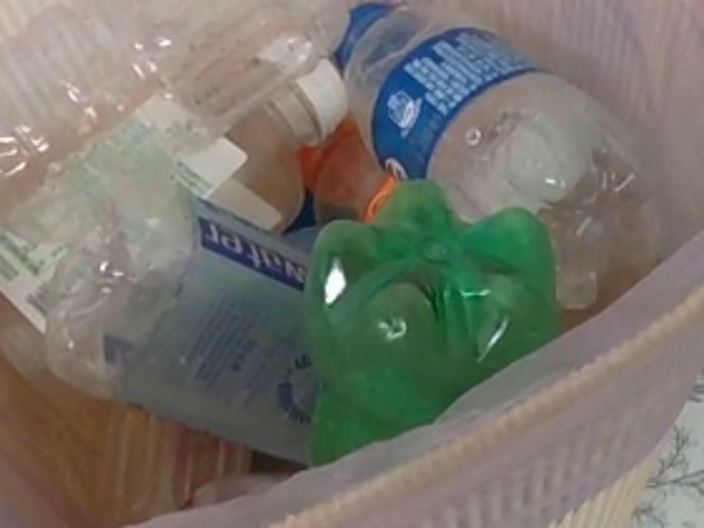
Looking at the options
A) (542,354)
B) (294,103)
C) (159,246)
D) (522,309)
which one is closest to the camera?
(542,354)

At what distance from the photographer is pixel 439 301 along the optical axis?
0.221 m

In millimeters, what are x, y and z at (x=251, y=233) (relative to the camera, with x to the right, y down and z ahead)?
(-30, -9, 299)

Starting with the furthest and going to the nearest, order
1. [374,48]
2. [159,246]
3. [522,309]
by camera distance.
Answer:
[374,48] > [159,246] > [522,309]

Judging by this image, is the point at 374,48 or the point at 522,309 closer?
the point at 522,309

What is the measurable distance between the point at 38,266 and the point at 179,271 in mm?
54

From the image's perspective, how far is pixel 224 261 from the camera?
0.914 feet

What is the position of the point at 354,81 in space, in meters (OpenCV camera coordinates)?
(0.001, -0.061, 0.340)

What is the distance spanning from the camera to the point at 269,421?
12.06 inches

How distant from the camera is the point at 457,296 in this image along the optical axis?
0.221 m

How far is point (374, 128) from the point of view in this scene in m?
0.325

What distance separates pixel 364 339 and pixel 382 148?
0.382ft

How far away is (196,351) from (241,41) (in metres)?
0.136

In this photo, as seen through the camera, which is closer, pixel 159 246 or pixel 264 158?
pixel 159 246

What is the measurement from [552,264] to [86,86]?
18.5 cm

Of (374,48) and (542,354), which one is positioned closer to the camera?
(542,354)

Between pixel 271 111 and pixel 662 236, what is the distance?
0.159m

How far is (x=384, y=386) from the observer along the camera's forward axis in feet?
0.713

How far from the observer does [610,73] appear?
281 mm

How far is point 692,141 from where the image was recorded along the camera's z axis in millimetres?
244

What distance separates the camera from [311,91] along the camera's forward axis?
0.374m

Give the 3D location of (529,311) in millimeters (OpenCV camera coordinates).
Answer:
(40, 11, 222)

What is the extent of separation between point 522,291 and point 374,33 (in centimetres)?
15.1
